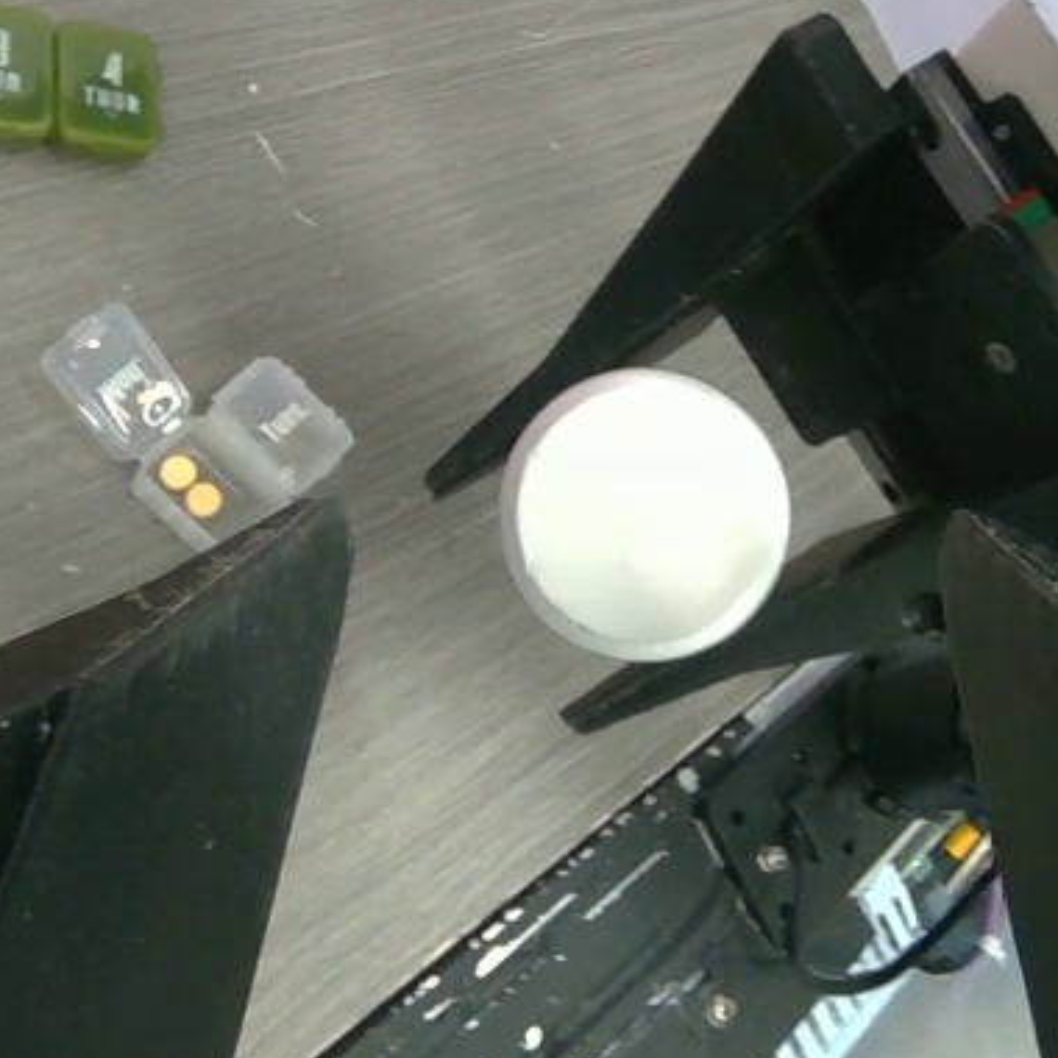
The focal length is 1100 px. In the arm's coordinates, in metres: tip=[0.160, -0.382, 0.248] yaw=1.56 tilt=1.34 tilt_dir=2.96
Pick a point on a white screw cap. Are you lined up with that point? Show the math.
White screw cap: pixel (647, 513)
Going straight down, the gripper lands at: (574, 559)
Gap right in the picture ≈ 0.008 m
Gap up in the picture ≈ 0.007 m
Picture right, in the arm's axes = (cos(yaw), sin(yaw)) = (cos(1.56), sin(1.56)) = (0.011, 1.000)
Picture up, in the arm's axes = (-sin(yaw), cos(yaw)) = (-1.000, 0.011)
Move = gap right · picture right + gap up · picture up = 0.008 · (0.011, 1.000) + 0.007 · (-1.000, 0.011) = (-0.007, 0.008) m
New position = tip + move = (0.160, -0.382) + (-0.007, 0.008) = (0.153, -0.374) m
Length of the move = √((-0.007)² + 0.008²) = 0.011 m
Lined up (within 0.02 m)? 0.011 < 0.02, so yes
